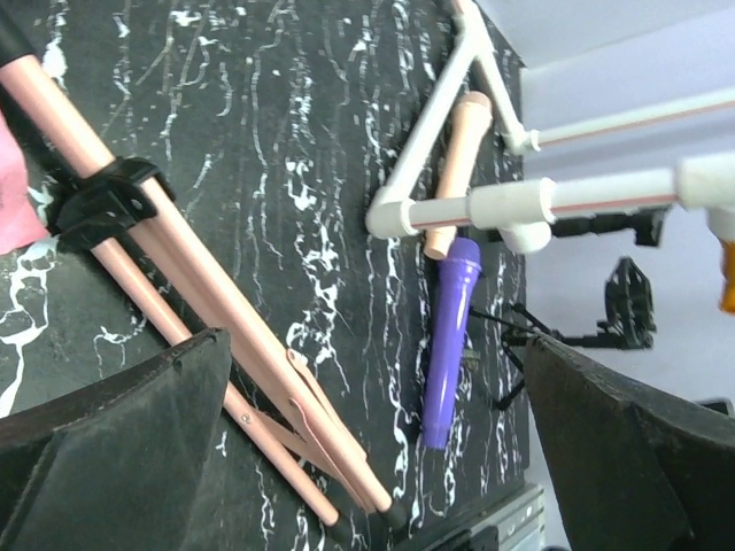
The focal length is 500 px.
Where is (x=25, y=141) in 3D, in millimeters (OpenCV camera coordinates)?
(-172, -68, 254)

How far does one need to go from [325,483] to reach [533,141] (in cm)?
59.5

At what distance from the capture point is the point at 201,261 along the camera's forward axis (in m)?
0.276

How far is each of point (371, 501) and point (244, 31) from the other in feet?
1.205

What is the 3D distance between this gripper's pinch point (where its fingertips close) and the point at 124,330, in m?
0.199

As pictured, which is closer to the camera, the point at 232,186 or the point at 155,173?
the point at 155,173

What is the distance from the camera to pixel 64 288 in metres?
0.265

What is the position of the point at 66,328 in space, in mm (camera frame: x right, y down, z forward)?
(-158, 28, 263)

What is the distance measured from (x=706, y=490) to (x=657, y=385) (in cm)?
76.7

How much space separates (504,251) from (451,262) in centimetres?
23.6

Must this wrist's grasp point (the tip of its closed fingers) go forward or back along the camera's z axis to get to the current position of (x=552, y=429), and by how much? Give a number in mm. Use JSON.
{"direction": "back", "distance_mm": 27}

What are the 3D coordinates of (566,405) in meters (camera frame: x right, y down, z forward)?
(0.046, 0.030, 0.113)

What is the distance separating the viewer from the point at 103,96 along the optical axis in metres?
0.287

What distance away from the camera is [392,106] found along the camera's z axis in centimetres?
53.0

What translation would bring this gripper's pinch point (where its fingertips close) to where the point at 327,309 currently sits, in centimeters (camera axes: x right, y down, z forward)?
(-3.6, 1.0, 27.8)

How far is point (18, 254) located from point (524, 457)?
28.93 inches

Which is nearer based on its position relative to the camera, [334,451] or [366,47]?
[334,451]

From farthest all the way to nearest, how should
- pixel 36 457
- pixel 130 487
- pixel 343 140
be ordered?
1. pixel 343 140
2. pixel 130 487
3. pixel 36 457

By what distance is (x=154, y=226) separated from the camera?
262mm

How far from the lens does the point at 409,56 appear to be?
22.29 inches

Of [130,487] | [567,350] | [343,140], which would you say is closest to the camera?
[130,487]

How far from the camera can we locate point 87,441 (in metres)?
0.079

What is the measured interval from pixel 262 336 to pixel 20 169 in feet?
0.496

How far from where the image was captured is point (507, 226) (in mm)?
394

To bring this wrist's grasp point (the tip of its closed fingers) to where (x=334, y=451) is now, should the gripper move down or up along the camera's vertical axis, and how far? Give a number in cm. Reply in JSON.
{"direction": "down", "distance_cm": 10.5}

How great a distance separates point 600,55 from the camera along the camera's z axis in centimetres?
82.9

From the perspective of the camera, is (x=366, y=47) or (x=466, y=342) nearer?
(x=366, y=47)
